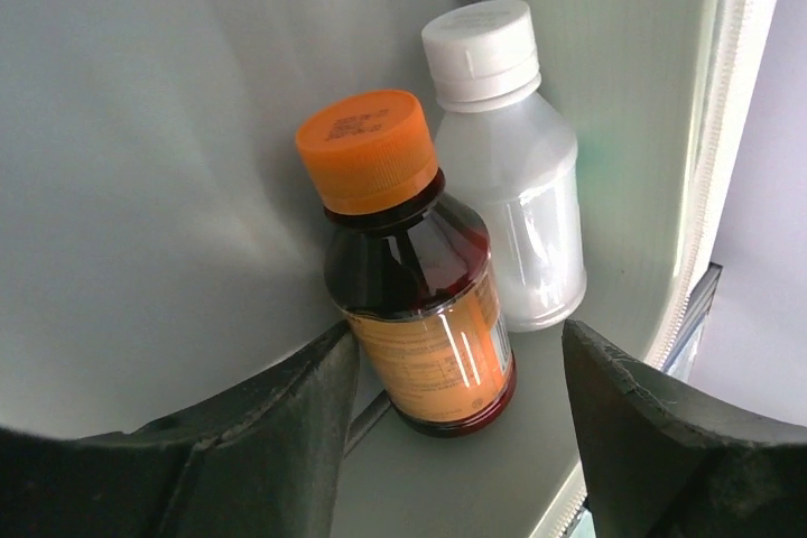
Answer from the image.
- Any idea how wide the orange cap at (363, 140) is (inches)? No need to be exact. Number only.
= 1
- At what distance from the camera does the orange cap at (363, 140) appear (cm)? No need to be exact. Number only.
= 10
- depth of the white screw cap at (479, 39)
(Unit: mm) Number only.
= 113
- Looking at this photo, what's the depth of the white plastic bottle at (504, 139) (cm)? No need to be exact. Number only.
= 13
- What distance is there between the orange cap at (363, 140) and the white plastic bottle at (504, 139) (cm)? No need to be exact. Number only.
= 4
